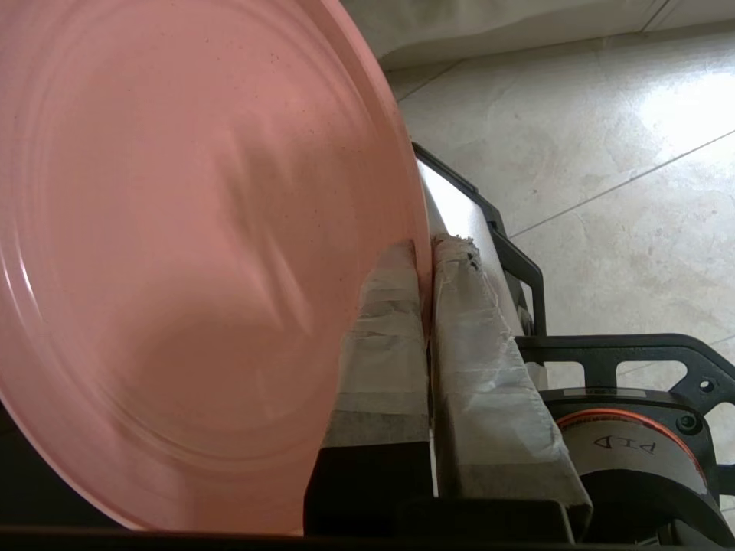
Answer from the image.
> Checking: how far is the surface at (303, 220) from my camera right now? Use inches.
~6.6 inches.
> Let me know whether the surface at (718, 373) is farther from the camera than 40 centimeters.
No.
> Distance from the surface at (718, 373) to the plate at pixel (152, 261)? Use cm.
~29.6 centimeters.
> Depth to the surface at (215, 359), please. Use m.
~0.195 meters.
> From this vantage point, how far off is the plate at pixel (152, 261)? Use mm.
~194 millimeters.
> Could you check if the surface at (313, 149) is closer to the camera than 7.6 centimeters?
No.
